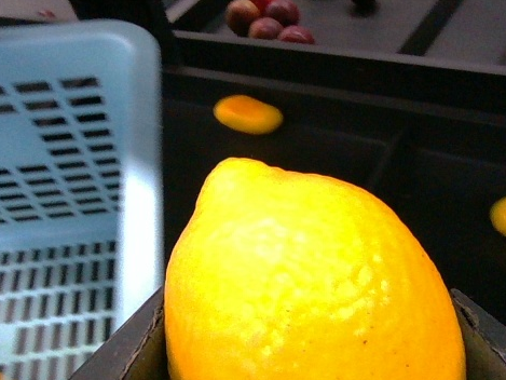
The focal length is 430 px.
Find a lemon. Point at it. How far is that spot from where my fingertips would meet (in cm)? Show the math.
Where the fingertips would meet: at (309, 304), depth ~ 10.0 cm
Lemon: at (312, 321), depth ~ 7.0 cm
Forward = object depth - fingertip depth = 7.0 - 10.0 = -3.0 cm
Right of the fingertips ~ -0.2 cm
Down from the fingertips ~ -0.4 cm
Straight-line distance = sqrt(forward**2 + right**2 + down**2) = sqrt((-3.0)**2 + (-0.2)**2 + (-0.4)**2) = 3.0 cm
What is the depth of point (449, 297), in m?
0.087
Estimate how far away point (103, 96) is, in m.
0.291
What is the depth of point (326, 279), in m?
0.072
